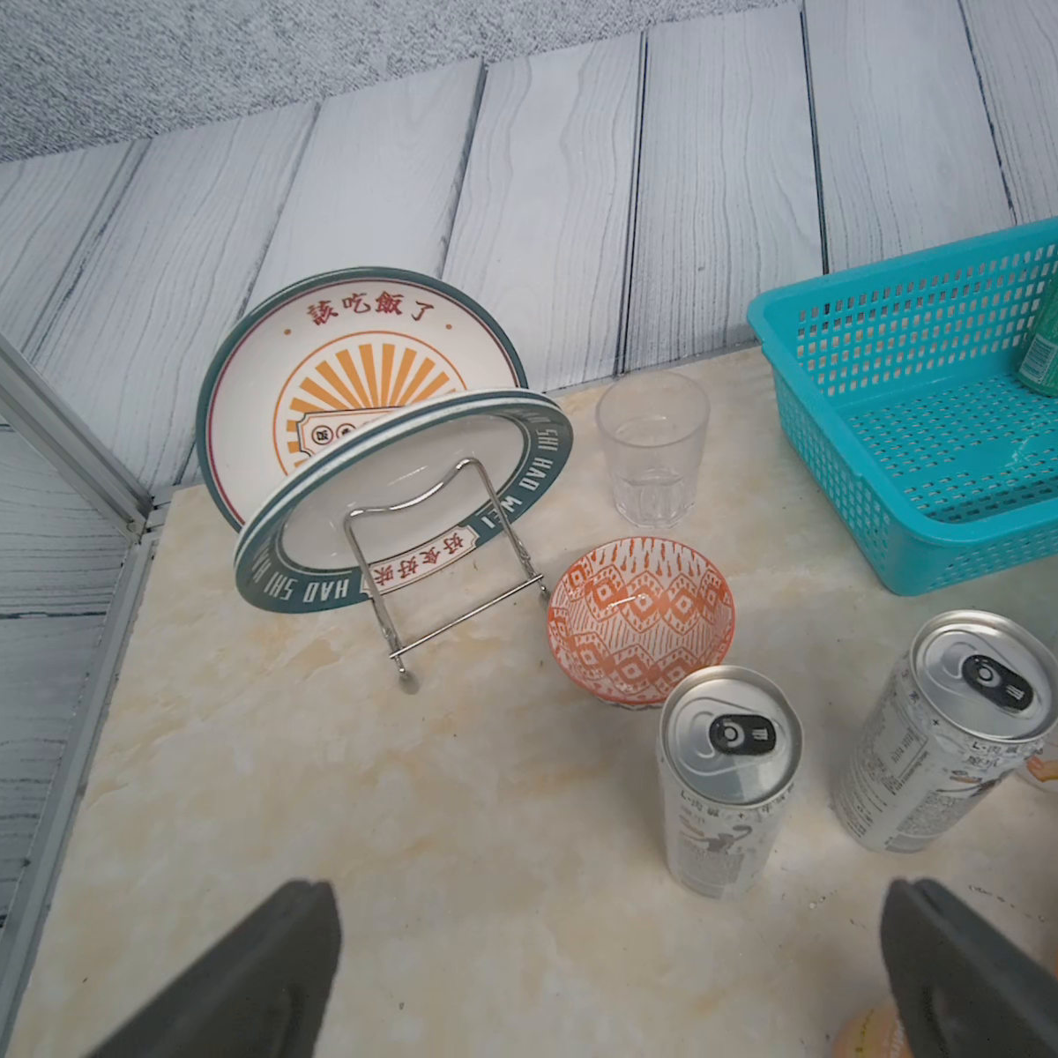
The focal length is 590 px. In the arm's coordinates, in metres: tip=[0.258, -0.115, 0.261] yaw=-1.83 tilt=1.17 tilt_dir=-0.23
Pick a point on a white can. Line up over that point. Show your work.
White can: at (972, 696)
Where the gripper would land: (634, 1025)
Error right in the image ≈ 0.134 m
Error up in the image ≈ 0.083 m
Image right, in the arm's axes = (cos(yaw), sin(yaw)) = (cos(-1.83), sin(-1.83)) = (-0.256, -0.967)
Image up, in the arm's axes = (-sin(yaw), cos(yaw)) = (0.967, -0.256)
Move = error right × image right + error up × image up = 0.134 × (-0.256, -0.967) + 0.083 × (0.967, -0.256) = (0.046, -0.151) m
Target = tip + move = (0.258, -0.115) + (0.046, -0.151) = (0.304, -0.266) m
Distance to move = √(0.046² + (-0.151)²) = 0.158 m
Lined up before the move (within 0.02 m)? 0.158 ≥ 0.02, so no
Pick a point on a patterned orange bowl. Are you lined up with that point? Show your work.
Patterned orange bowl: at (644, 604)
Where the gripper would land: (634, 1025)
Error right in the image ≈ 0.018 m
Error up in the image ≈ 0.217 m
Image right, in the arm's axes = (cos(yaw), sin(yaw)) = (cos(-1.83), sin(-1.83)) = (-0.256, -0.967)
Image up, in the arm's axes = (-sin(yaw), cos(yaw)) = (0.967, -0.256)
Move = error right × image right + error up × image up = 0.018 × (-0.256, -0.967) + 0.217 × (0.967, -0.256) = (0.205, -0.073) m
Target = tip + move = (0.258, -0.115) + (0.205, -0.073) = (0.463, -0.188) m
Distance to move = √(0.205² + (-0.073)²) = 0.218 m
Lined up (within 0.02 m)? 0.218 ≥ 0.02, so no
